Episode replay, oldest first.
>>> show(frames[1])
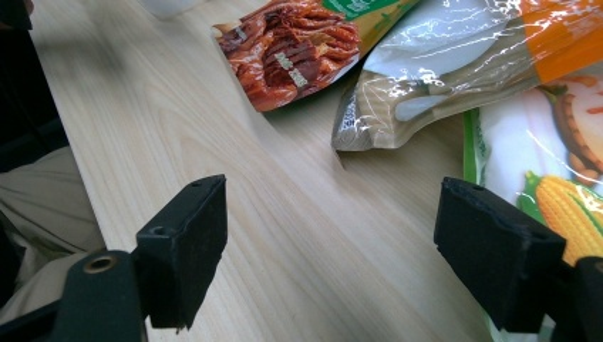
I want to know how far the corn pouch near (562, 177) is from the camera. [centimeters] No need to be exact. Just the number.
11
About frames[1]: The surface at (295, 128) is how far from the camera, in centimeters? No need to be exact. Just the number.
21
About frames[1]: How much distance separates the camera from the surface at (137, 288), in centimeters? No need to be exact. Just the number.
6
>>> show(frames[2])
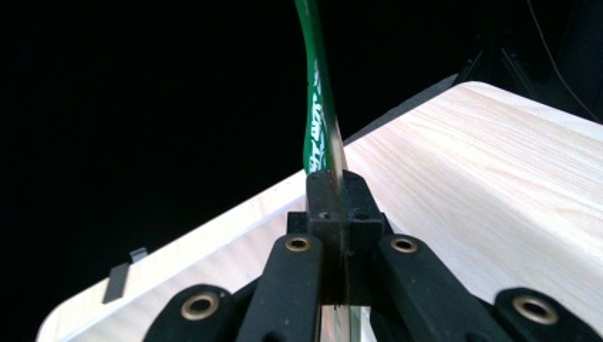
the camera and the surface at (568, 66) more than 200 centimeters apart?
No.
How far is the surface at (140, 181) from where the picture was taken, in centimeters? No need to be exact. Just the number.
81
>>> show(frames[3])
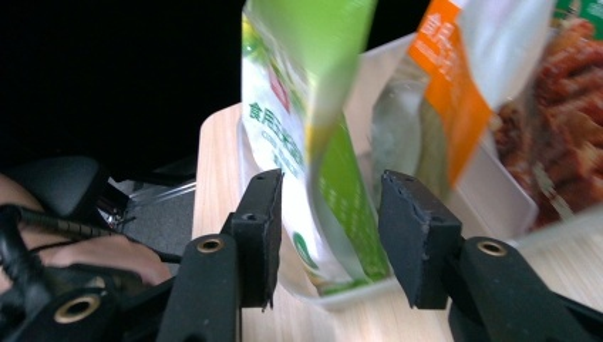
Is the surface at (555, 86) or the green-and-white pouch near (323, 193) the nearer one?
green-and-white pouch near (323, 193)
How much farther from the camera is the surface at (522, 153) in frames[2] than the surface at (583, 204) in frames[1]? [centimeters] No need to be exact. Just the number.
21
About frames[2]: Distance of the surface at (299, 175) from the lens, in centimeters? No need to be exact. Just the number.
39
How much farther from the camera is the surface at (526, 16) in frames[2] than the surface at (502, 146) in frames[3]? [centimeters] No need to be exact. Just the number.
79
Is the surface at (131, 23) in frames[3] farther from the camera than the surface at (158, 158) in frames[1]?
Yes.
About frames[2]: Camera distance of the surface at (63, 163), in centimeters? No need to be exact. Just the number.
71
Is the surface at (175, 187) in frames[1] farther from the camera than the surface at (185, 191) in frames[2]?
No.
